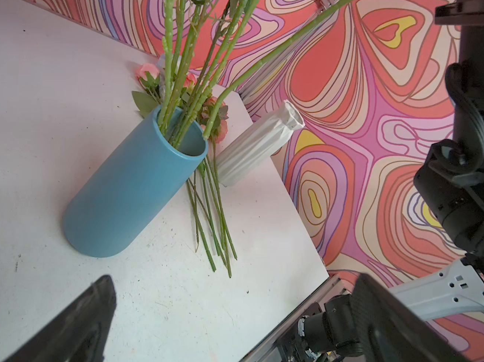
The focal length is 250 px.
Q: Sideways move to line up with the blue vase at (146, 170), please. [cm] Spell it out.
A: nine centimetres to the left
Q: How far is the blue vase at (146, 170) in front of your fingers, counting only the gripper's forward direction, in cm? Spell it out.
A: fifteen centimetres
